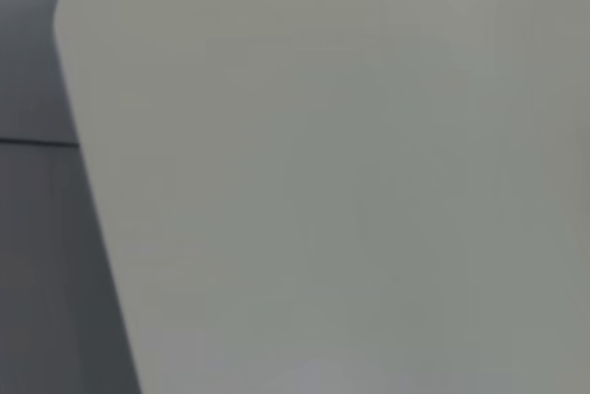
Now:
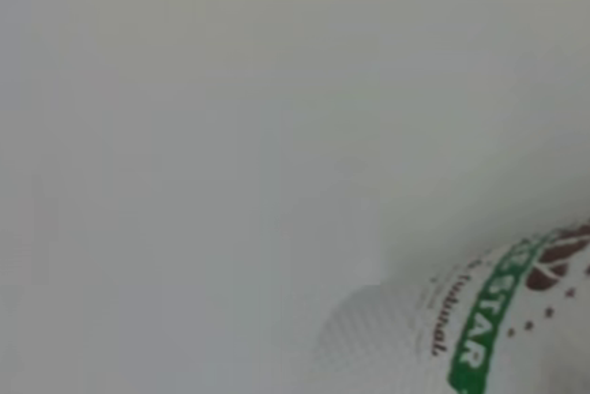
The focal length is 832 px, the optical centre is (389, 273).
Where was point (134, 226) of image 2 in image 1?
[417, 69]
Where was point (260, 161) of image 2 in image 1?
[548, 10]
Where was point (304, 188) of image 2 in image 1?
[586, 28]
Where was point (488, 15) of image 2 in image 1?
out of view
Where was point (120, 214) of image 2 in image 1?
[405, 60]
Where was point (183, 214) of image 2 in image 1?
[468, 56]
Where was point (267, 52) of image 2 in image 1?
out of view
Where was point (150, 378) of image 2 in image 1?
[420, 186]
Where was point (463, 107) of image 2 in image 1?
out of view
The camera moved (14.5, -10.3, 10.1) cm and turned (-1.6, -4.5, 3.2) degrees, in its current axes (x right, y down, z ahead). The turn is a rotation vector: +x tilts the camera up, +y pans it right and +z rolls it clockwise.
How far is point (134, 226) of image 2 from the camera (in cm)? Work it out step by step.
Same point in image 1: (417, 69)
Lens distortion: small
With the camera's turn undone = (417, 69) rotated by (1.6, 4.5, -3.2) degrees = (471, 40)
Parallax in x = 471 − 134 = 337 px
Pixels from centre = 471 − 389 = 82 px
Depth = (focal length × move right − pixels from centre × move ahead) / parallax = (832 × 14.5 − 82 × 10.1) / 337 = (12064 − 828.2) / 337 = 11235.8 / 337 = 33.3 cm
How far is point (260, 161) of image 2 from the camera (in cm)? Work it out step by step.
Same point in image 1: (548, 10)
Lens distortion: small
With the camera's turn undone = (548, 10) rotated by (1.6, 4.5, -3.2) degrees = (603, -31)
Parallax in x = 603 − 260 = 343 px
Pixels from centre = 603 − 389 = 214 px
Depth = (focal length × move right − pixels from centre × move ahead) / parallax = (832 × 14.5 − 214 × 10.1) / 343 = (12064 − 2161.4) / 343 = 9902.6 / 343 = 28.9 cm
